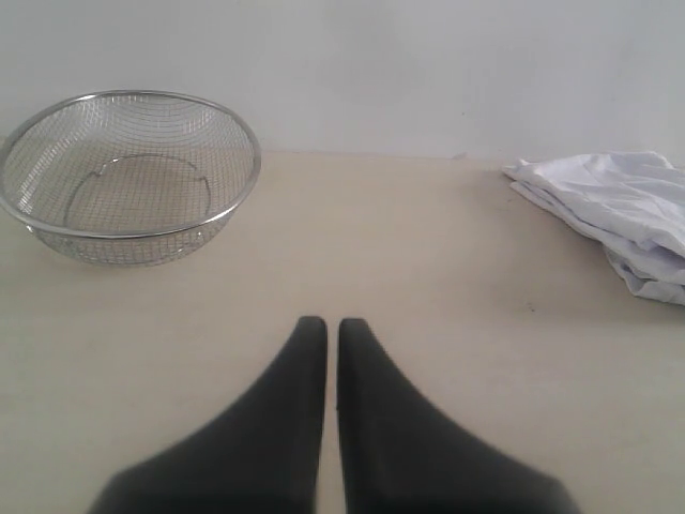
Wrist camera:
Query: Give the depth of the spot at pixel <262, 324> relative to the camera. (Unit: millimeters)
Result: It's roughly 415 millimeters from the lens.
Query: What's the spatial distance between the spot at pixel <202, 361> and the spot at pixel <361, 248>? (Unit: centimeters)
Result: Roughly 21 centimeters.
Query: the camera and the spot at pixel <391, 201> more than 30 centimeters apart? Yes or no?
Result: yes
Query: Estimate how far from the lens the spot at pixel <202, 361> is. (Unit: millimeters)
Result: It's roughly 376 millimeters from the lens.
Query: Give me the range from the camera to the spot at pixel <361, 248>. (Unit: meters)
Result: The spot at pixel <361, 248> sits about 0.53 meters away.
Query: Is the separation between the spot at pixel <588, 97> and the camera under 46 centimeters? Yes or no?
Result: no
